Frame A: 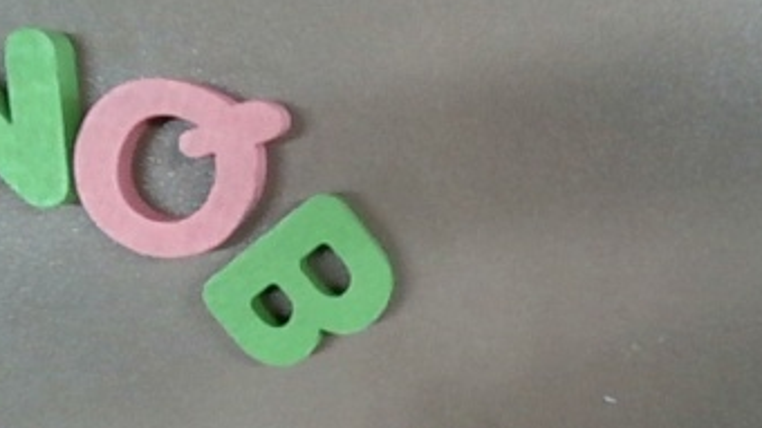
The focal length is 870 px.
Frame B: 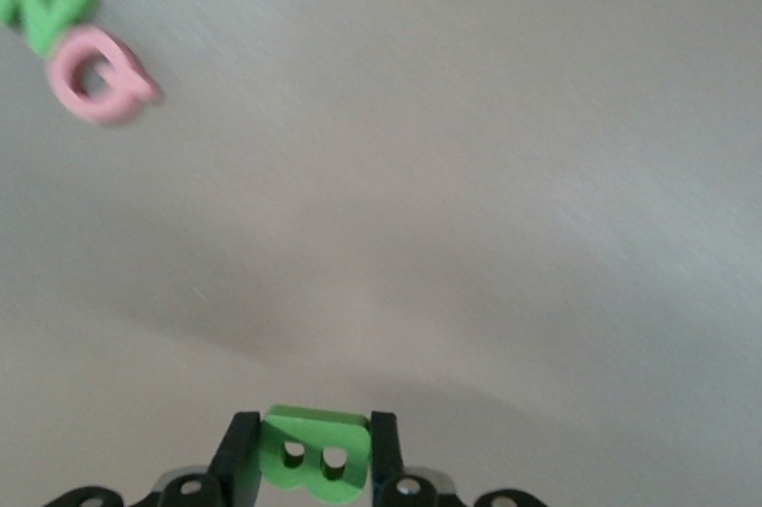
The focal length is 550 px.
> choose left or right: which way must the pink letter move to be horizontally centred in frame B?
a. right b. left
a
